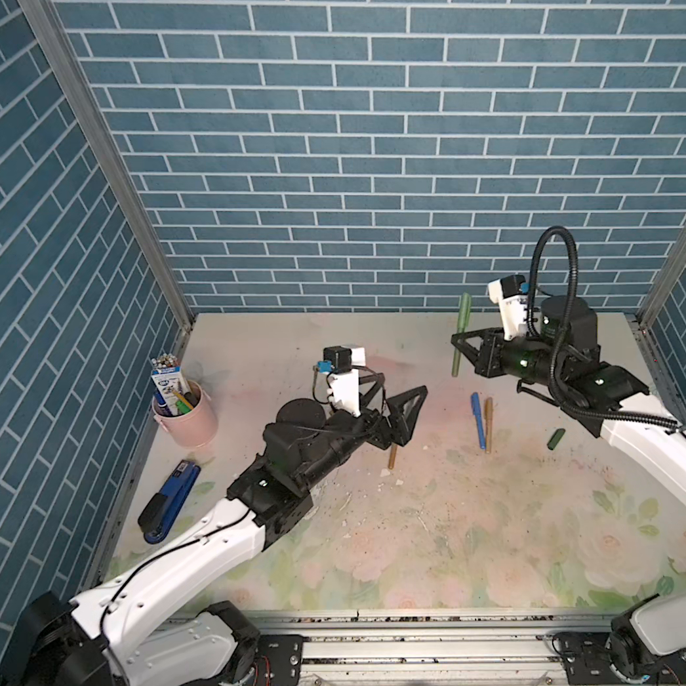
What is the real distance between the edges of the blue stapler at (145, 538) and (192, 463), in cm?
14.8
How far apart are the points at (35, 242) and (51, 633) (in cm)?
58.7
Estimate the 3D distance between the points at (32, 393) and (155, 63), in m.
0.579
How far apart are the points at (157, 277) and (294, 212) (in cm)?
37.6
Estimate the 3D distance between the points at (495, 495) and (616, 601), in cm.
26.0
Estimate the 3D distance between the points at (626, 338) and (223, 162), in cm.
101.8
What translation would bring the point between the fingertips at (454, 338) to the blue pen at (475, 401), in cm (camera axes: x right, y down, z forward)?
8.0, 12.4, 29.6
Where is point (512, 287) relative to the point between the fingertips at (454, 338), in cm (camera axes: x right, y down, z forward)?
7.2, -6.8, -8.9
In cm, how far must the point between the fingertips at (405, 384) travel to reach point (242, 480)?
26.5
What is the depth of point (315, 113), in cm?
87.7
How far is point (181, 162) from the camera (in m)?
0.949
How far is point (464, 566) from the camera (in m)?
0.851
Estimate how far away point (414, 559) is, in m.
0.860
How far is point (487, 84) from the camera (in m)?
0.840
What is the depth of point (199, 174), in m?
0.976
